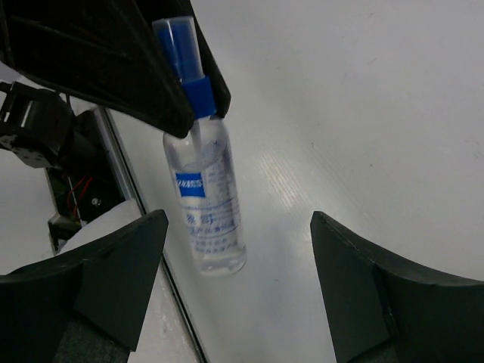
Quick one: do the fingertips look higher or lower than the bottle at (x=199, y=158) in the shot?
In the shot, the fingertips appear lower than the bottle at (x=199, y=158).
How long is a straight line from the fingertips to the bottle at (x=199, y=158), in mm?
Looks like 36 mm.
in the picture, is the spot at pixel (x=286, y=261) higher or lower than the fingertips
The spot at pixel (x=286, y=261) is lower in the picture.
